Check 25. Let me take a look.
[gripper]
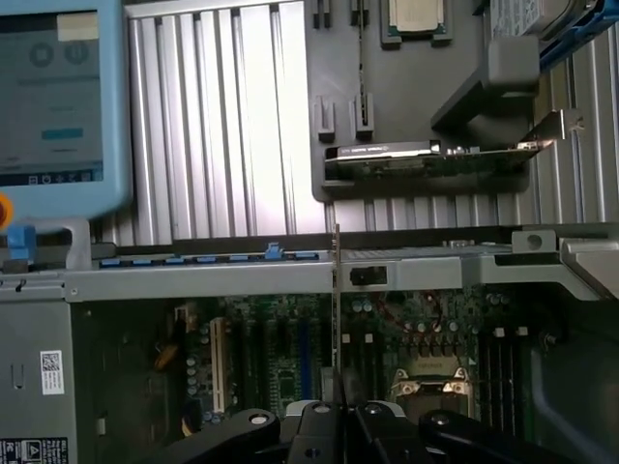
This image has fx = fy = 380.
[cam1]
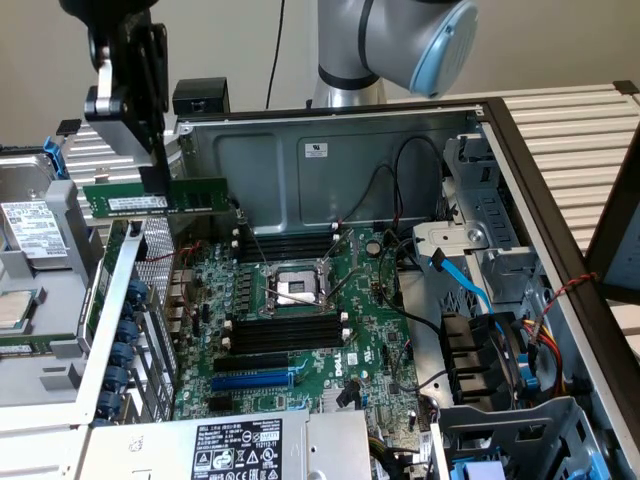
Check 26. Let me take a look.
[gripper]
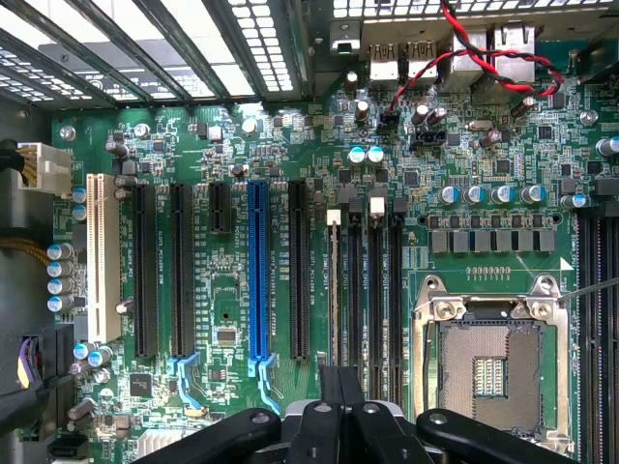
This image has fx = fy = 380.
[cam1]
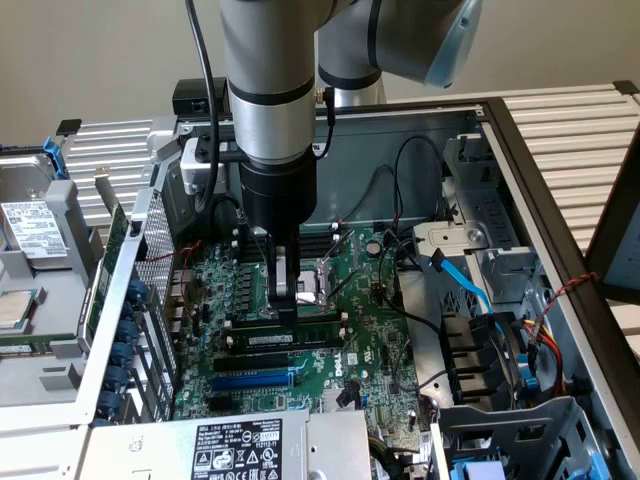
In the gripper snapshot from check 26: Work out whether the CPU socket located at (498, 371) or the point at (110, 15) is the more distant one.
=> the CPU socket located at (498, 371)
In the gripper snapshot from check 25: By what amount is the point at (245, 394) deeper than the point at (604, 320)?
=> ~11.2 centimetres
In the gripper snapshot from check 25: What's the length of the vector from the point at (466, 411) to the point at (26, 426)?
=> ~34.3 centimetres
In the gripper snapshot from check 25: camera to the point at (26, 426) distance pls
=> ~22.2 centimetres
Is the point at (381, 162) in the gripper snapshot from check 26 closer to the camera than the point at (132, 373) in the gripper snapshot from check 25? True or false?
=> true
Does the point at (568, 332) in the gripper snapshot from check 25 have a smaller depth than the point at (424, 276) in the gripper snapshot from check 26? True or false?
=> false
